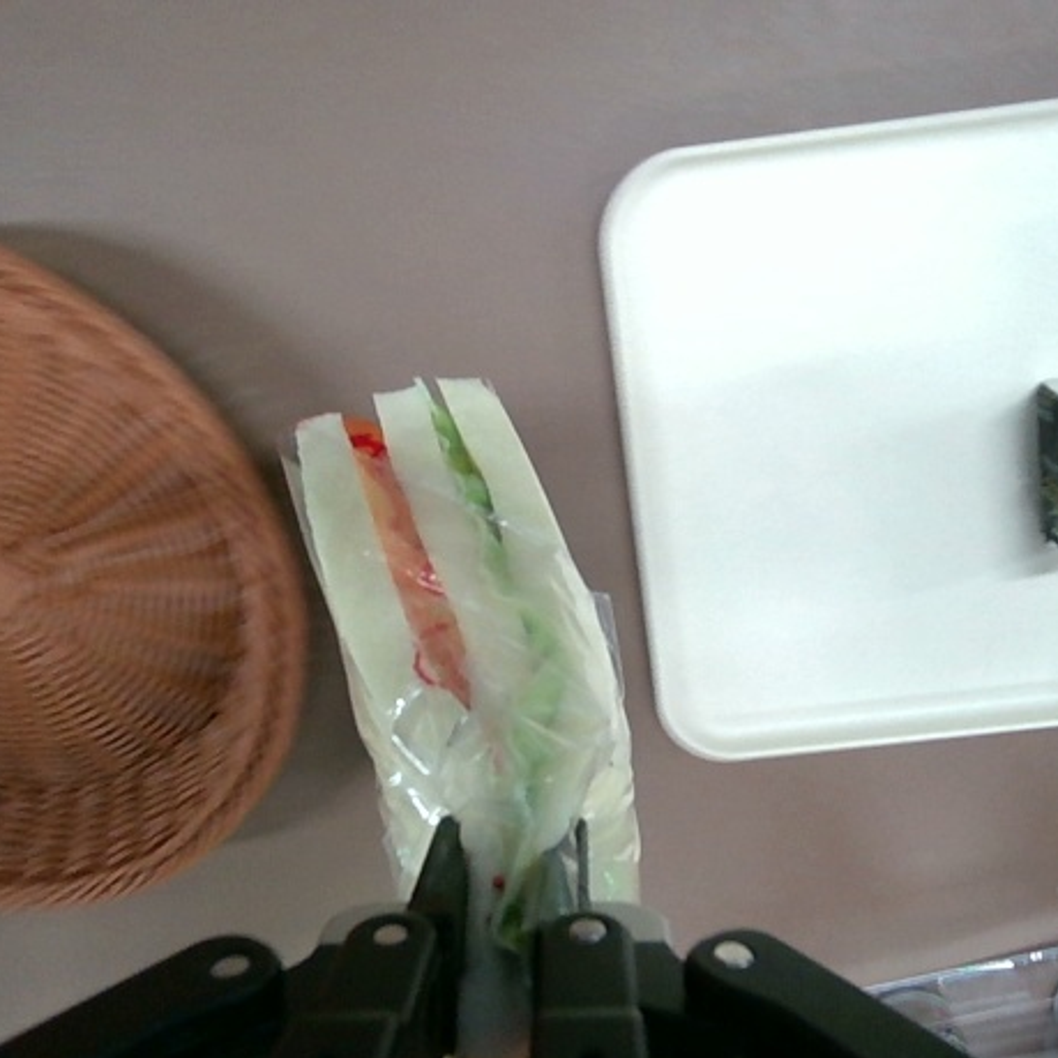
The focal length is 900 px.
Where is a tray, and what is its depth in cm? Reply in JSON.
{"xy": [847, 305], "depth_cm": 36.1}
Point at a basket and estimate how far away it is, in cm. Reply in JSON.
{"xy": [93, 611], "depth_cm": 39.4}
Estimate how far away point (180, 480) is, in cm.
38.0
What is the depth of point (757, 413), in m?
0.376
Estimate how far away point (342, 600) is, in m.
0.187
